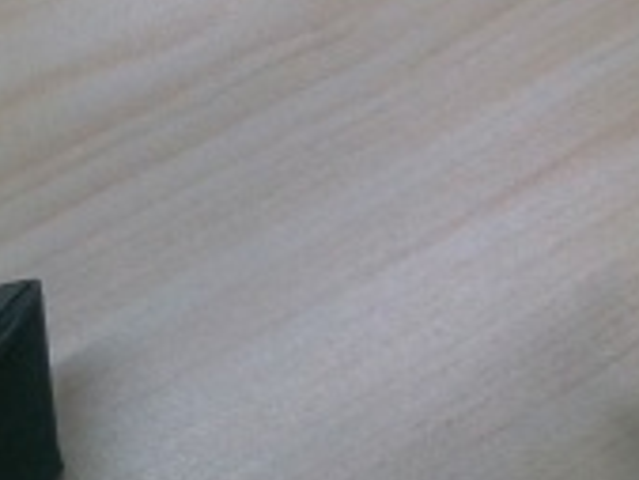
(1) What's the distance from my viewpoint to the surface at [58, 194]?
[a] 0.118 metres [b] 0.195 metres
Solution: [a]
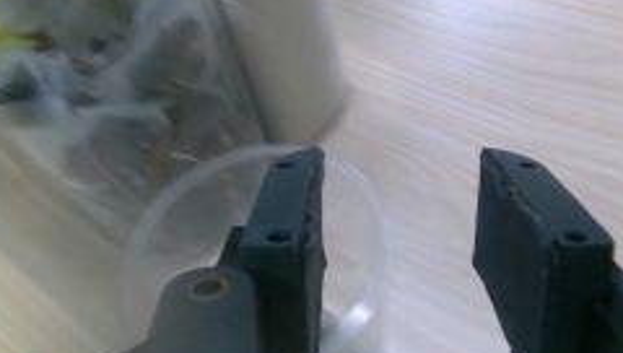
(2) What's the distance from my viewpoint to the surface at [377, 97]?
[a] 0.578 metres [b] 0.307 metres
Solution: [b]
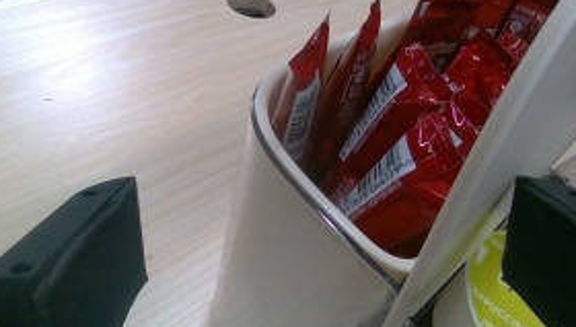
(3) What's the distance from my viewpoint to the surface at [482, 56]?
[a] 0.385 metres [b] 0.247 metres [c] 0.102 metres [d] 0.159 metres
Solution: [d]
